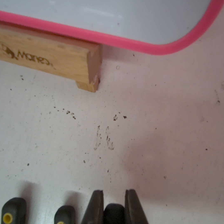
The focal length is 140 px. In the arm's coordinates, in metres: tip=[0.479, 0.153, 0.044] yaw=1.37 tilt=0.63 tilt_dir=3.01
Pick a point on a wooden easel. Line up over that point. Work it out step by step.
Wooden easel: pixel (32, 53)
Going straight down, the gripper lands at: (118, 198)
Error right in the image ~ -0.058 m
Error up in the image ~ 0.091 m
Image right, in the arm's axes = (cos(yaw), sin(yaw)) = (cos(1.37), sin(1.37)) = (0.199, 0.980)
Image up, in the arm's axes = (-sin(yaw), cos(yaw)) = (-0.980, 0.199)
Move = error right * image right + error up * image up = -0.058 * (0.199, 0.980) + 0.091 * (-0.980, 0.199) = (-0.101, -0.039) m
Target = tip + move = (0.479, 0.153) + (-0.101, -0.039) = (0.378, 0.114) m
Distance to move = sqrt((-0.101)**2 + (-0.039)**2) = 0.108 m
Already lined up (within 0.02 m)? 0.108 >= 0.02, so no
